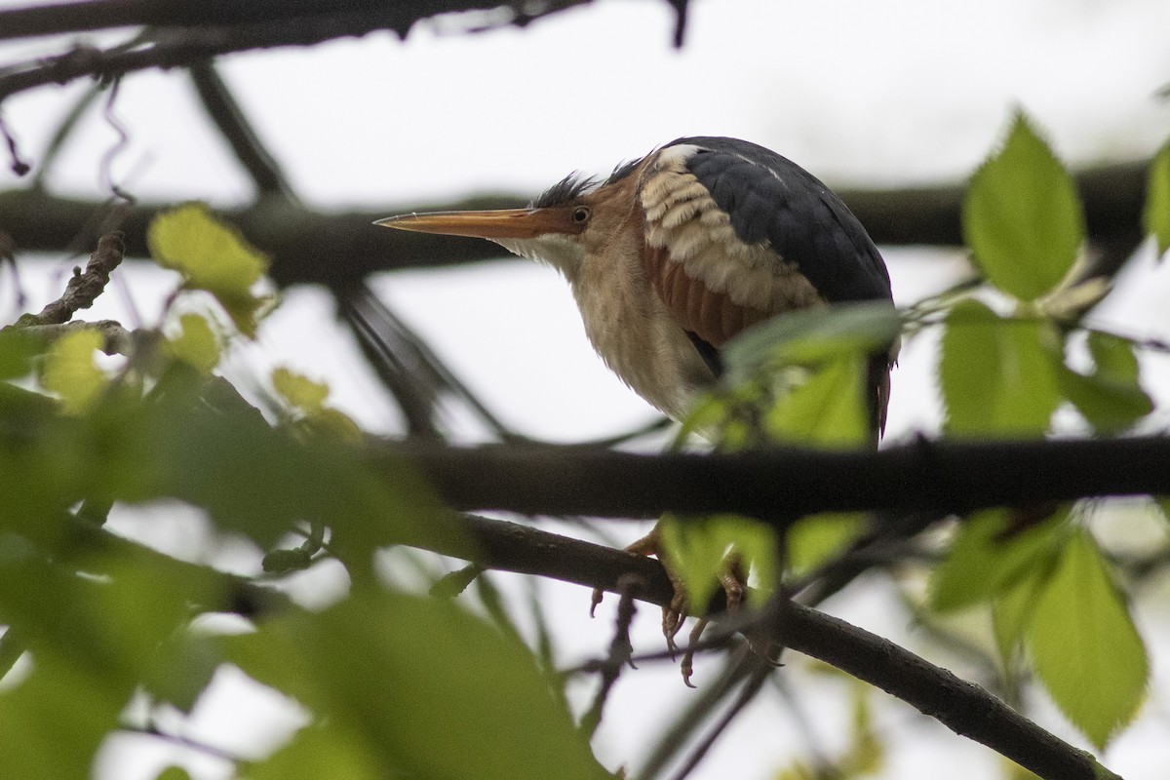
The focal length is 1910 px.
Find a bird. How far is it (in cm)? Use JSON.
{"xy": [689, 267], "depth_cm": 55.4}
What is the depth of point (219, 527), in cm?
26.5
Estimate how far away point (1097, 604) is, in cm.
33.5
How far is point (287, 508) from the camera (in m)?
0.266
